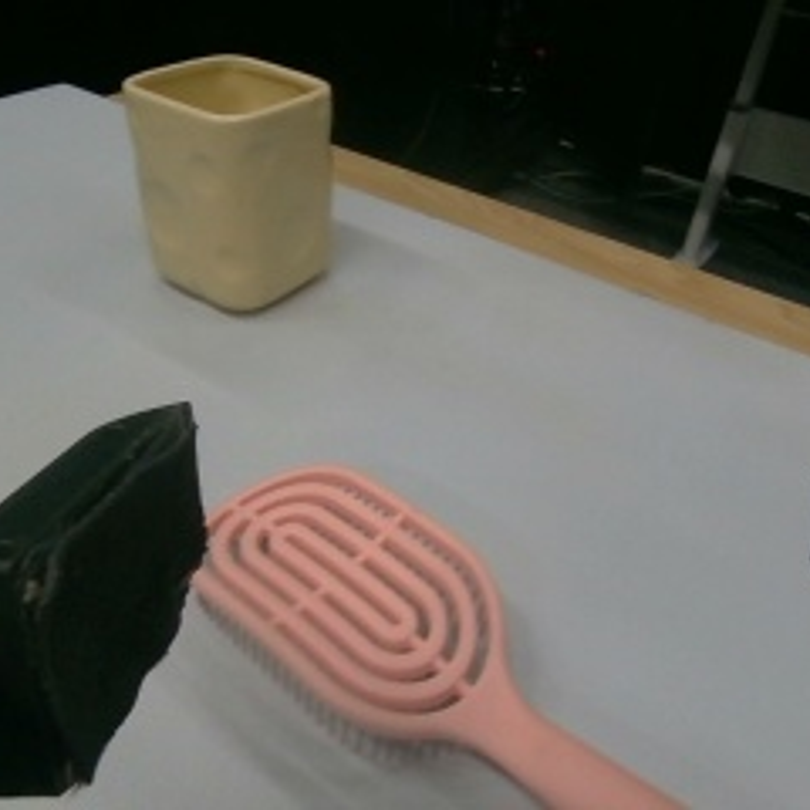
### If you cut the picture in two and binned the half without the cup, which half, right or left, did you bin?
right

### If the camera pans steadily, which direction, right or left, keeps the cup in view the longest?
left

